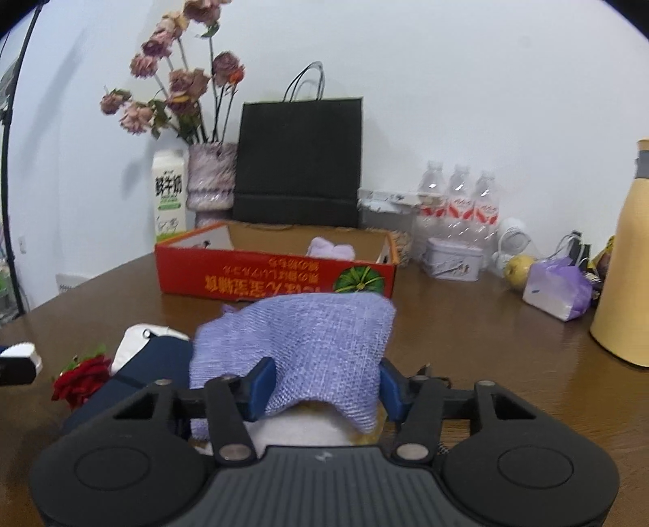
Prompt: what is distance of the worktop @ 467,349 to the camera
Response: The depth of the worktop @ 467,349 is 11.8 inches.

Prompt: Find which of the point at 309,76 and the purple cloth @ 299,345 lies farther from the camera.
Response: Of the point at 309,76 and the purple cloth @ 299,345, the one with the larger depth is the point at 309,76.

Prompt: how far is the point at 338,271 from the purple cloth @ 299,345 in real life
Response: The actual distance between the purple cloth @ 299,345 and the point at 338,271 is close to 8.6 inches.

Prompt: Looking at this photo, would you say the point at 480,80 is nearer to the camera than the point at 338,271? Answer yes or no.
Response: no

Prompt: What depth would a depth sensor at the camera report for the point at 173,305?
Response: The distance from the camera to the point at 173,305 is 14.3 inches.

